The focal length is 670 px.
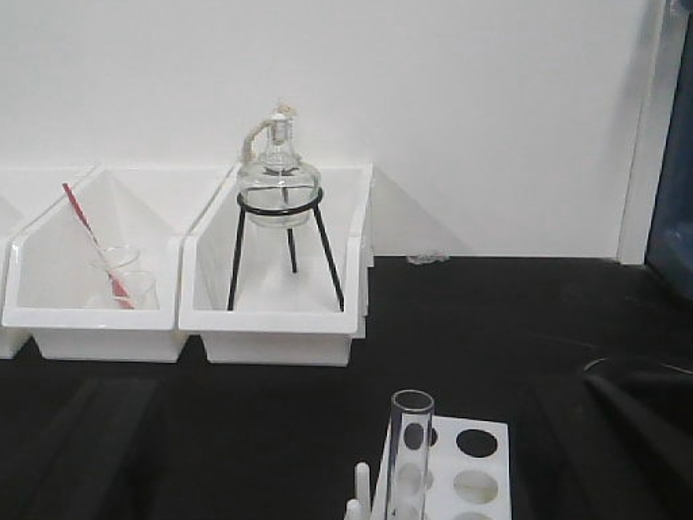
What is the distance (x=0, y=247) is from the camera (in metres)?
0.599

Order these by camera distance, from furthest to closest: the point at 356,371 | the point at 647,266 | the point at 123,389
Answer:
the point at 647,266 > the point at 356,371 > the point at 123,389

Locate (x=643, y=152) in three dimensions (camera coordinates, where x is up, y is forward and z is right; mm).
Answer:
(109, 684, 301)

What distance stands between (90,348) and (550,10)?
0.531 metres

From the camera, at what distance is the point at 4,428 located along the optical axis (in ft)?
1.816

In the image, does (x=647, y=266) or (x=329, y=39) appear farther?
(x=647, y=266)

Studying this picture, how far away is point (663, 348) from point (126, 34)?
23.63 inches

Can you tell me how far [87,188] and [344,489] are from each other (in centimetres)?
43.1

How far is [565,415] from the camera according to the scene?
101 mm

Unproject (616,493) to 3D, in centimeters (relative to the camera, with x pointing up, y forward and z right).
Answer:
(-2.9, 8.4, 3.3)

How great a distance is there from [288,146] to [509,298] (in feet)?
0.898

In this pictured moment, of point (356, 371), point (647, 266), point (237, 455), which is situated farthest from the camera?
point (647, 266)

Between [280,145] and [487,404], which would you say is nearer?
[487,404]

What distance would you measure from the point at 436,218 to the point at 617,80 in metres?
0.229

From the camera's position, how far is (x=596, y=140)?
2.273 feet

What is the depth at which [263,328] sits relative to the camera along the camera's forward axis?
1.841ft

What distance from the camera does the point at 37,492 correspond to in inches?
3.30

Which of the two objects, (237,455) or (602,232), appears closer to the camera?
(237,455)

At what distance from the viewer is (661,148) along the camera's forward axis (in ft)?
2.217

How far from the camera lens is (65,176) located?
76.2 centimetres

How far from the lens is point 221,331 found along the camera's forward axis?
1.863 feet

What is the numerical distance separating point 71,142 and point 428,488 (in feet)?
1.915

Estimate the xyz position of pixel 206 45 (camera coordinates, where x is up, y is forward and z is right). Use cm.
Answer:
(21.9, 68.4, -14.2)
